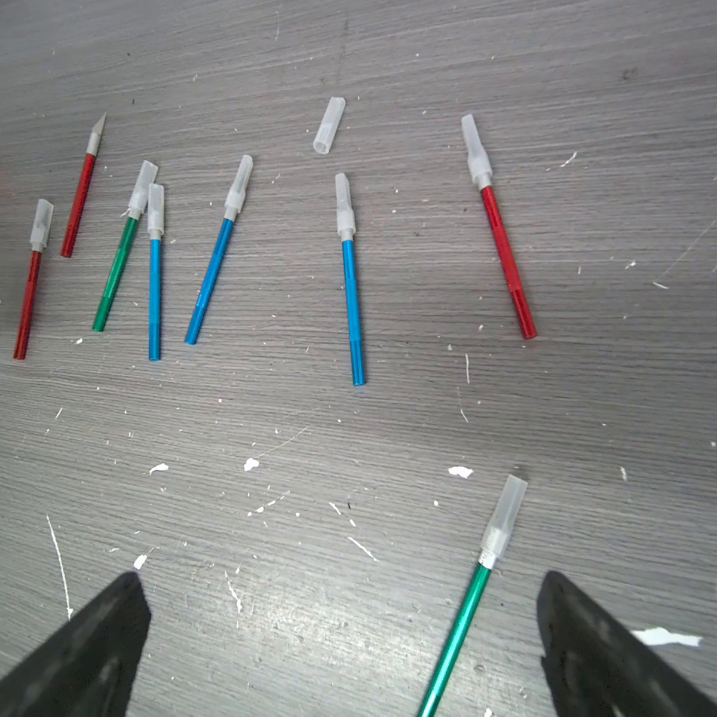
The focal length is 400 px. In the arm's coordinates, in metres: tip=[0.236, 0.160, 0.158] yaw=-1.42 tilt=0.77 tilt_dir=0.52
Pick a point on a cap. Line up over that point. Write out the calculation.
Cap: pixel (330, 123)
Where the gripper would land: (436, 517)
Offset right in the image: about -0.065 m
Offset up in the image: about 0.261 m
Image right, in the arm's axes = (cos(yaw), sin(yaw)) = (cos(-1.42), sin(-1.42)) = (0.150, -0.989)
Image up, in the arm's axes = (-sin(yaw), cos(yaw)) = (0.989, 0.150)
Move = offset right * image right + offset up * image up = -0.065 * (0.150, -0.989) + 0.261 * (0.989, 0.150) = (0.248, 0.103) m
Target = tip + move = (0.236, 0.160) + (0.248, 0.103) = (0.484, 0.263) m
Length of the move = sqrt(0.248^2 + 0.103^2) = 0.269 m
Lined up before the move (within 0.02 m)? 0.269 >= 0.02, so no
